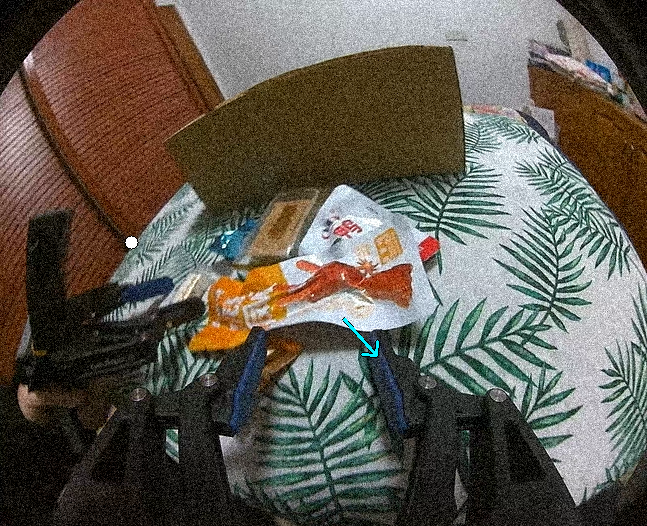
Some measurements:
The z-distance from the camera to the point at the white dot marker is 68.0 cm.
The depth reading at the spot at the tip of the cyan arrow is 10.3 cm.
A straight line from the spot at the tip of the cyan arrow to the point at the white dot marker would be 88.8 cm long.
